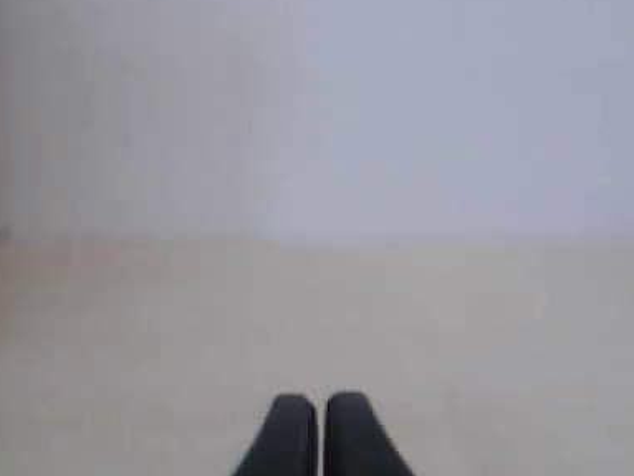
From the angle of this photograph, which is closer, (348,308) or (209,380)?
(209,380)

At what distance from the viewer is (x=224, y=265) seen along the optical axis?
2.209ft

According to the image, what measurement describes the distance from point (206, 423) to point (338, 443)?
395 mm

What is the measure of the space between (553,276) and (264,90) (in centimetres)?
28.0

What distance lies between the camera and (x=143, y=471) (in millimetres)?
441

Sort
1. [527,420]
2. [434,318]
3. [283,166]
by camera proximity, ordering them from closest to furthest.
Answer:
[527,420], [434,318], [283,166]

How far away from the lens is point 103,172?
66.9 centimetres

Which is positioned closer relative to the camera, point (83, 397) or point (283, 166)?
point (83, 397)

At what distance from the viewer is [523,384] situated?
0.523m

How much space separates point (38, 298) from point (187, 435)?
208mm

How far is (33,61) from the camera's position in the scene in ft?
2.055

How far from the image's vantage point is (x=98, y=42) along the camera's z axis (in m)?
0.621

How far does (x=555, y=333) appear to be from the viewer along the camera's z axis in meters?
0.583

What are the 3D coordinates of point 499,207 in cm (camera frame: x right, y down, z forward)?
(15.6, -2.6, 69.4)

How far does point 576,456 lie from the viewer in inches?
18.03

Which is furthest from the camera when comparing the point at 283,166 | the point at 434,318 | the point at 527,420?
the point at 283,166

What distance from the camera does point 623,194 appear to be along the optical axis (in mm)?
692

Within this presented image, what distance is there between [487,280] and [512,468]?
23.1cm

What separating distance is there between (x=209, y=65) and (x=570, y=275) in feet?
1.106

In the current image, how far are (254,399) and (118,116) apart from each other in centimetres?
27.1

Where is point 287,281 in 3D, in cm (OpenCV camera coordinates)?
(-2.4, 3.5, 64.8)

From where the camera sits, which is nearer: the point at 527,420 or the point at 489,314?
the point at 527,420

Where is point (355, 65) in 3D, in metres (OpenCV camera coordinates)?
(0.030, -0.135, 0.635)
